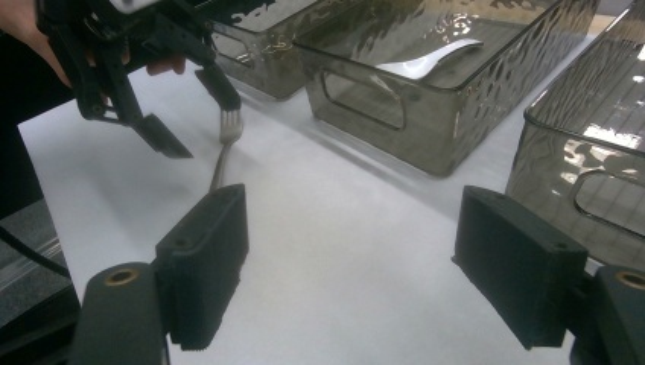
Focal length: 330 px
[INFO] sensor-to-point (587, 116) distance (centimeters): 26.1
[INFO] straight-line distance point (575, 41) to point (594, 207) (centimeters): 20.4
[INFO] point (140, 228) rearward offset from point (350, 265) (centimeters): 5.6
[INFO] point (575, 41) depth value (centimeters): 31.8
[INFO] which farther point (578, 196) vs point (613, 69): point (613, 69)
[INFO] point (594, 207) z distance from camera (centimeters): 20.5
